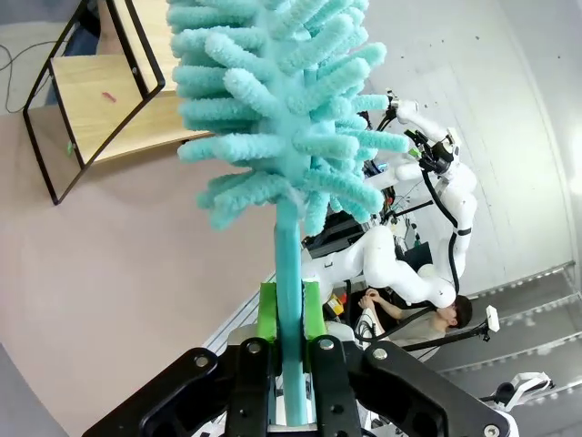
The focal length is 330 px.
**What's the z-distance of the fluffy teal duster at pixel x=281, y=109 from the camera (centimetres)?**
10.9 centimetres.

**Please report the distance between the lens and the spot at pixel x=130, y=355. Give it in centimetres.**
52.2 centimetres.

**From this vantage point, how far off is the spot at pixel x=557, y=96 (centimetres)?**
242.0 centimetres.

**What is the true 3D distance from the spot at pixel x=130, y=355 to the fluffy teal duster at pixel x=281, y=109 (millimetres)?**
577 millimetres.

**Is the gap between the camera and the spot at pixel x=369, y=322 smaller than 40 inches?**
No.

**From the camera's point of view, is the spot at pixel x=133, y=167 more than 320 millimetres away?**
Yes.

